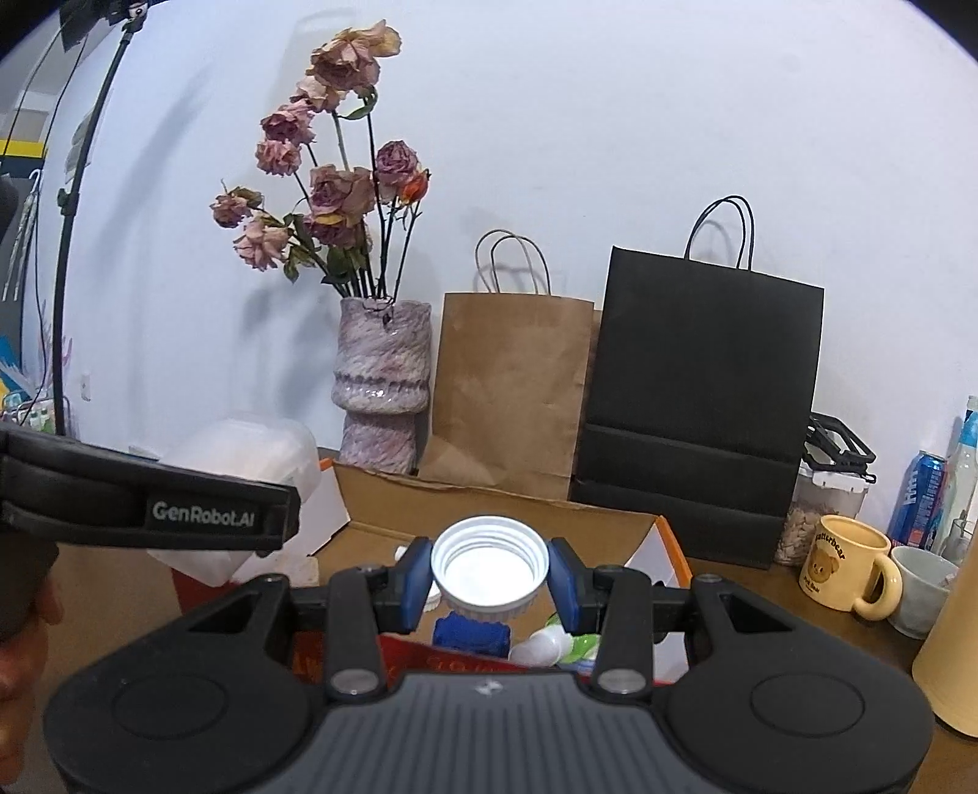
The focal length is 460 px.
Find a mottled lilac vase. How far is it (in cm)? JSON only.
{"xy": [382, 371], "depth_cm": 55.6}
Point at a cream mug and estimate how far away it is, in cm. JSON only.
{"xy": [847, 560], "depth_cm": 34.6}
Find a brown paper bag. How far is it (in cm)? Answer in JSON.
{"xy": [507, 398], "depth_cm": 56.6}
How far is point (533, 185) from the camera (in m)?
0.567
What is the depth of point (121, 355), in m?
0.961
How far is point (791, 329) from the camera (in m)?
0.402
